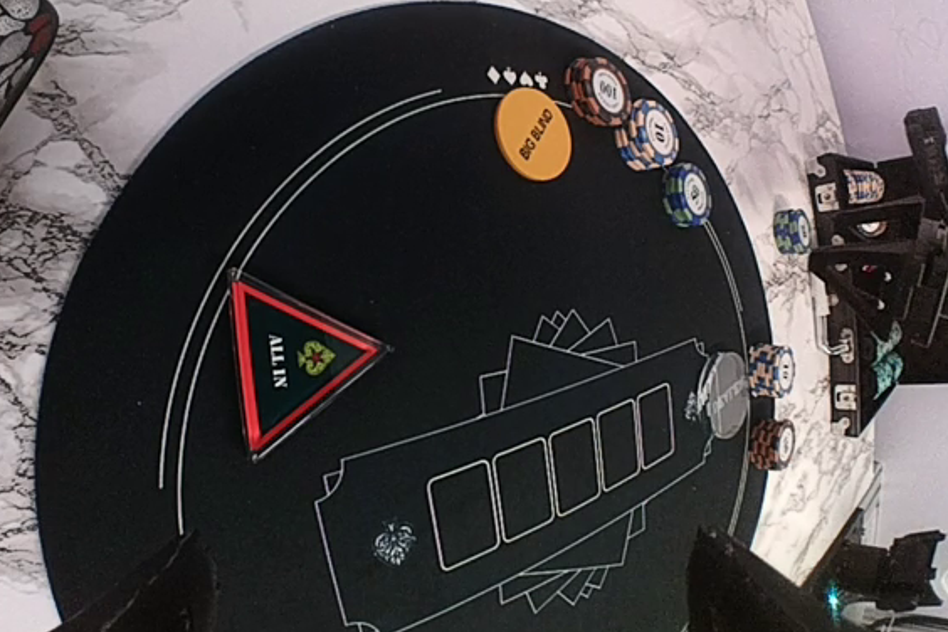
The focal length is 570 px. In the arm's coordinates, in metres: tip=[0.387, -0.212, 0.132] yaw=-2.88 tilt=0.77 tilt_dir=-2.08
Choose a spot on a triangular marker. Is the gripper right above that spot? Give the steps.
Triangular marker: pixel (296, 357)
Spot straight below the gripper: (266, 452)
Offset right in the image ≈ 0.012 m
Offset up in the image ≈ 0.035 m
Image right, in the arm's axes = (cos(yaw), sin(yaw)) = (cos(-2.88), sin(-2.88)) = (-0.966, -0.259)
Image up, in the arm's axes = (-sin(yaw), cos(yaw)) = (0.259, -0.966)
Move = offset right × image right + offset up × image up = 0.012 × (-0.966, -0.259) + 0.035 × (0.259, -0.966) = (-0.003, -0.037) m
Goal = tip + move = (0.387, -0.212) + (-0.003, -0.037) = (0.384, -0.249) m
Length of the move = √((-0.003)² + (-0.037)²) = 0.037 m
Lined up (within 0.02 m)? 0.037 ≥ 0.02, so no
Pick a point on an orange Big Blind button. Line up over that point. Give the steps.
Orange Big Blind button: pixel (531, 126)
Spot straight below the gripper: (266, 452)
Offset right in the image ≈ 0.131 m
Offset up in the image ≈ 0.144 m
Image right, in the arm's axes = (cos(yaw), sin(yaw)) = (cos(-2.88), sin(-2.88)) = (-0.966, -0.259)
Image up, in the arm's axes = (-sin(yaw), cos(yaw)) = (0.259, -0.966)
Move = offset right × image right + offset up × image up = 0.131 × (-0.966, -0.259) + 0.144 × (0.259, -0.966) = (-0.089, -0.173) m
Goal = tip + move = (0.387, -0.212) + (-0.089, -0.173) = (0.298, -0.385) m
Length of the move = √((-0.089)² + (-0.173)²) = 0.195 m
Lined up before the move (within 0.02 m)? 0.195 ≥ 0.02, so no
